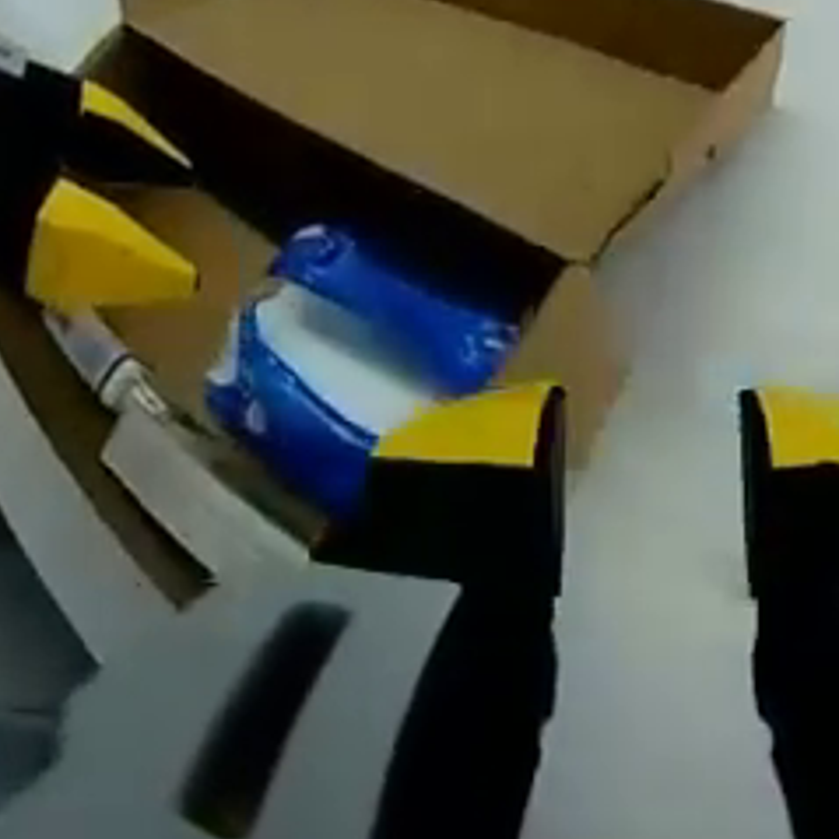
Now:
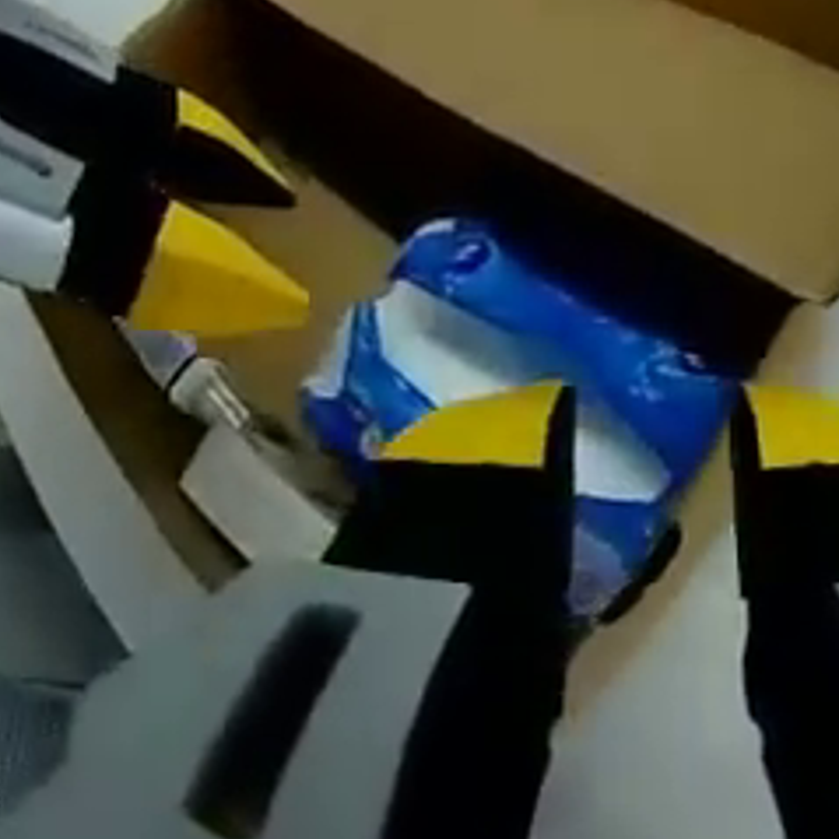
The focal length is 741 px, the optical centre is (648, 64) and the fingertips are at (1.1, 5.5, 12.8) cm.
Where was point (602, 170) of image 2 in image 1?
[422, 169]
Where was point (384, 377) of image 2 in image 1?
[261, 357]
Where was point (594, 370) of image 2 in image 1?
[432, 347]
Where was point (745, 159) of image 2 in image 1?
[549, 151]
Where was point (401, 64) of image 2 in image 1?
[280, 99]
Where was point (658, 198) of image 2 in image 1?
[472, 191]
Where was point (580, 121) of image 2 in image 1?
[424, 135]
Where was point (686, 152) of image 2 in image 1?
[497, 150]
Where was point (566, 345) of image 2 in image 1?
[409, 326]
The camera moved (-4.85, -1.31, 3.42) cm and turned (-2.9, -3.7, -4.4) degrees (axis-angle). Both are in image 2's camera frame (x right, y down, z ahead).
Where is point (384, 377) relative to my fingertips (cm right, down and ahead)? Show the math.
Same point in image 1: (261, 357)
Lens distortion: too large to triangulate
Estimated depth: about 20.0 cm
Right of the camera: about -8.0 cm
Down from the camera: about 9.5 cm
From the fingertips = (right, down, depth) - fingertips = (-8.0, 9.5, 20.0) - (1.1, 5.5, 12.8) = (-9.1, 4.0, 7.2) cm
Would closing now pinch that exact spot? no
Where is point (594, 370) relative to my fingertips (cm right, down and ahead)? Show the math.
Same point in image 1: (432, 347)
Lens distortion: too large to triangulate
Estimated depth: about 19.6 cm
Right of the camera: about -1.5 cm
Down from the camera: about 8.6 cm
From the fingertips = (right, down, depth) - fingertips = (-1.5, 8.6, 19.6) - (1.1, 5.5, 12.8) = (-2.6, 3.1, 6.8) cm
Would closing now pinch that exact spot? no
